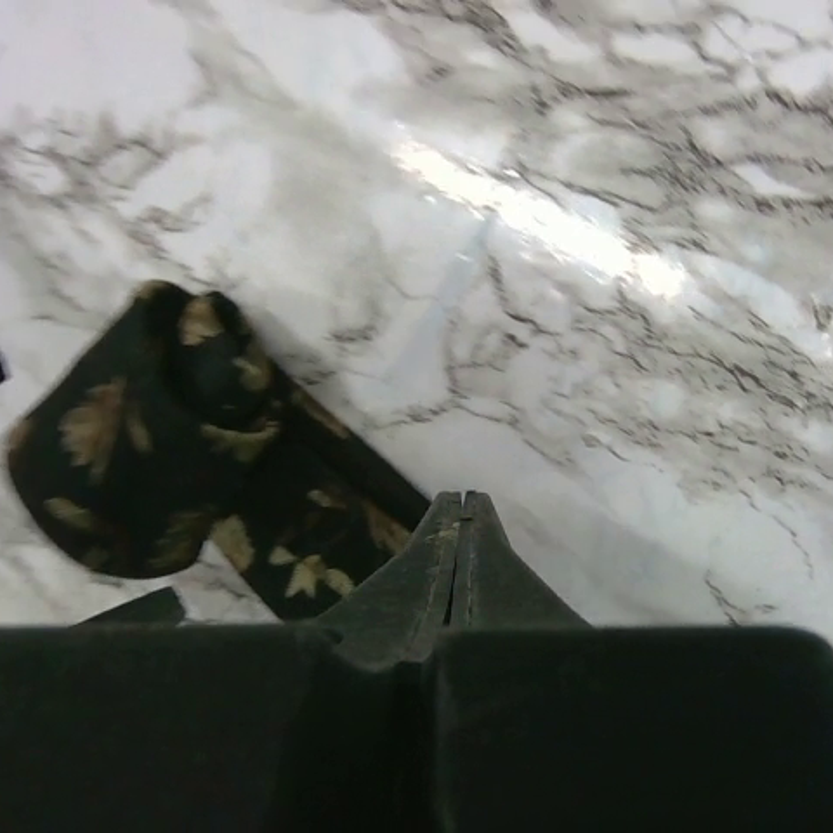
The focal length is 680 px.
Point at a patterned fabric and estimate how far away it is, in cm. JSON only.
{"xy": [177, 441], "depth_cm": 18.1}
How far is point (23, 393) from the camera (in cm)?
26.8
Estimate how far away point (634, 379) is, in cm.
19.4
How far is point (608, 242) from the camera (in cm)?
19.4
